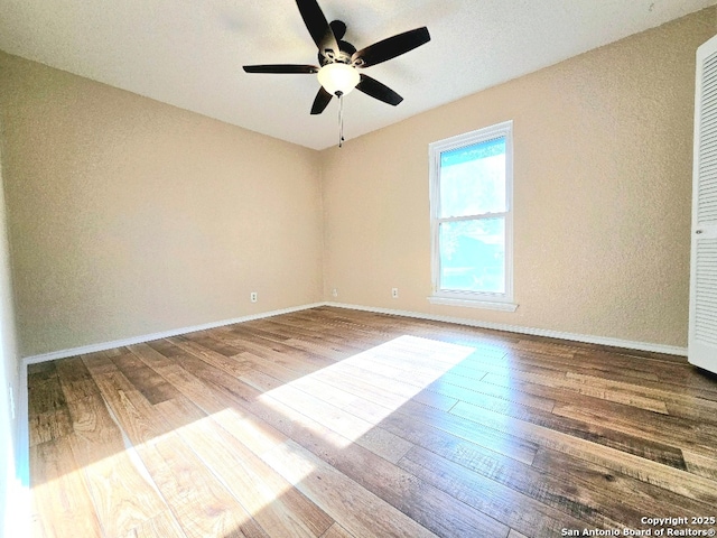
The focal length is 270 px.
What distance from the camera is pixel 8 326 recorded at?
1438mm

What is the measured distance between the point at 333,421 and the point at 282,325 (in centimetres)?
214

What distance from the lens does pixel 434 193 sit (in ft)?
11.0

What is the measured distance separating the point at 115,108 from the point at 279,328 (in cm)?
274

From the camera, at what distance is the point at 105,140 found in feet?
8.55

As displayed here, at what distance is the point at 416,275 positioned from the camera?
3.56 metres

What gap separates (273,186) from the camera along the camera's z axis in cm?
393

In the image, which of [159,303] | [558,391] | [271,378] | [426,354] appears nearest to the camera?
[558,391]

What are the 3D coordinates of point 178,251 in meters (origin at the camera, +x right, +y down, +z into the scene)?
(-2.02, -0.19, 3.08)

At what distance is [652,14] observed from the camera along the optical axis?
196 centimetres

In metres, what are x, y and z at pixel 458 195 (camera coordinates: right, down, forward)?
(1.18, -0.86, 3.22)

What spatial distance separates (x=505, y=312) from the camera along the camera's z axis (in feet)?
9.46

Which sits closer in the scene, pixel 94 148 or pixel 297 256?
pixel 94 148

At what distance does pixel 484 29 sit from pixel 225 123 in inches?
115

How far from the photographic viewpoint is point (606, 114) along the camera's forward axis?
2275mm

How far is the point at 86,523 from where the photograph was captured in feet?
2.89

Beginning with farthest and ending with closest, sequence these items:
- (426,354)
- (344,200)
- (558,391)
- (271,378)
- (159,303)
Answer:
(344,200) > (159,303) > (426,354) > (271,378) > (558,391)

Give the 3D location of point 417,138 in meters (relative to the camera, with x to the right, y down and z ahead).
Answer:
(0.73, -1.62, 3.41)

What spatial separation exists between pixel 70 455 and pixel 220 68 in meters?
2.87

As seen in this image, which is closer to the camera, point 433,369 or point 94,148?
point 433,369

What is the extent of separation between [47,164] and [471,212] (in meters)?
4.02

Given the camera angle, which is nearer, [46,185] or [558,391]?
[558,391]

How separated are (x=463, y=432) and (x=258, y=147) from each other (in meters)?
3.90
